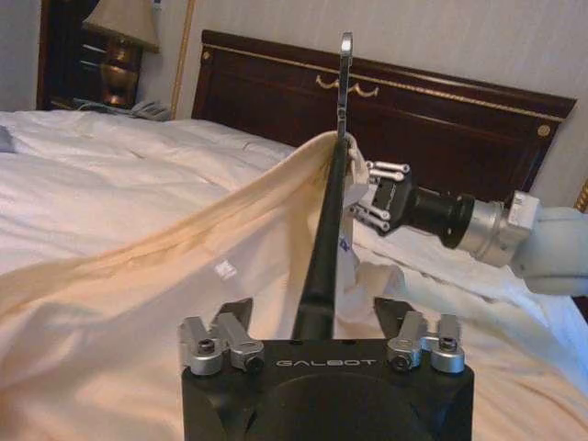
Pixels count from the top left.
shallower of the spot at x=171, y=212 and the spot at x=107, y=390	The spot at x=107, y=390.
the spot at x=538, y=273 depth (from camera)	16 inches.
depth at the spot at x=52, y=149	37 inches.
distance from the spot at x=171, y=212 to the spot at x=538, y=273	23 inches.
estimated 3D distance, the spot at x=52, y=149 to the spot at x=107, y=390	35 inches.
further back: the spot at x=194, y=175 or the spot at x=310, y=49	The spot at x=310, y=49.
the spot at x=250, y=111 distance to camera	84 inches.
